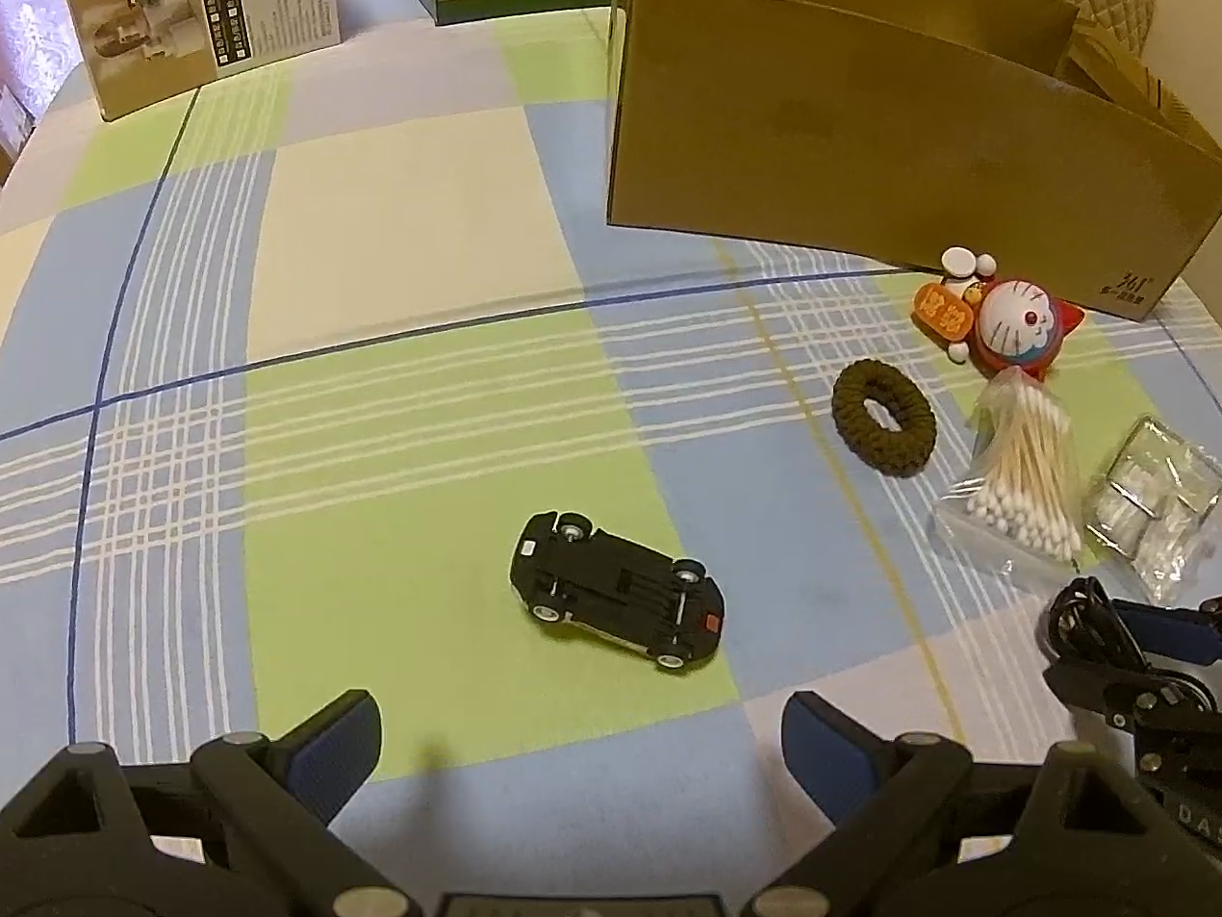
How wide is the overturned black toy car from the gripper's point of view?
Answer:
3.1 centimetres
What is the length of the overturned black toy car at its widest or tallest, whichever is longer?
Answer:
6.7 centimetres
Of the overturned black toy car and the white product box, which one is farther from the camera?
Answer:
The white product box
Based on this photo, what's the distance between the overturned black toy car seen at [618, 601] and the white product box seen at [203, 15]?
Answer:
46.3 centimetres
